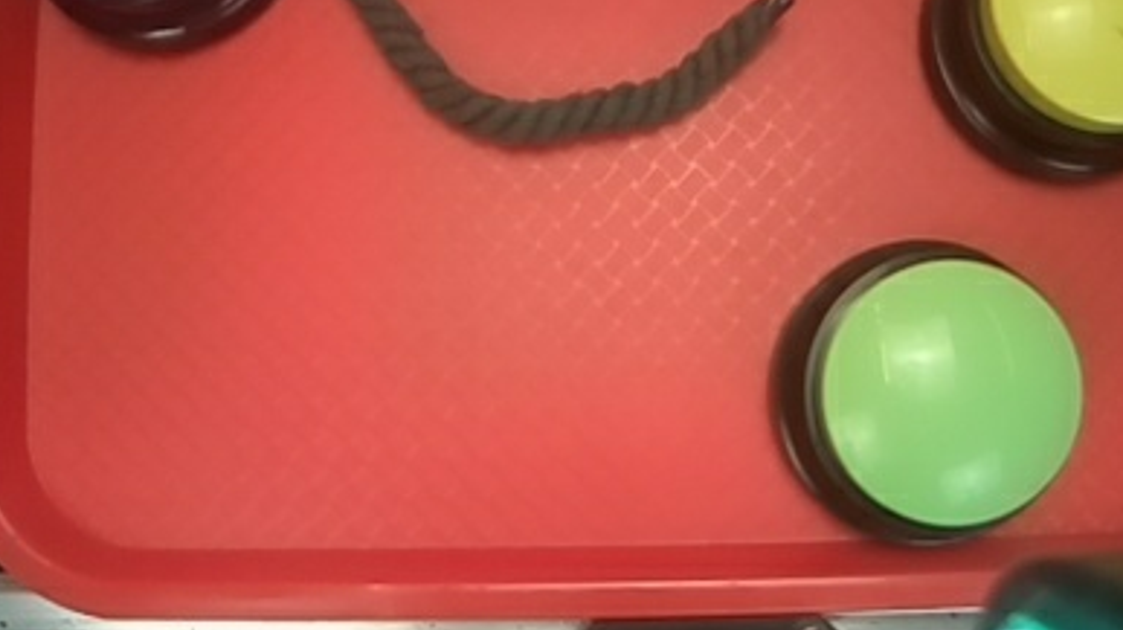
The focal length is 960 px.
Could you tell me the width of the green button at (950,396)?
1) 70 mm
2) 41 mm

1)

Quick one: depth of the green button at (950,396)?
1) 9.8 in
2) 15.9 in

1)

